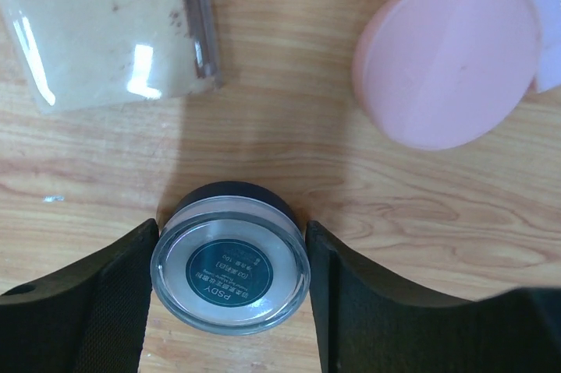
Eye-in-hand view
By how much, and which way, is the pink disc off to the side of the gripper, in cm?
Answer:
6.9 cm to the right.
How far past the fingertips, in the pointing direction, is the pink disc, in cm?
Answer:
1.7 cm.
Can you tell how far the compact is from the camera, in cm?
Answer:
13.0 cm.
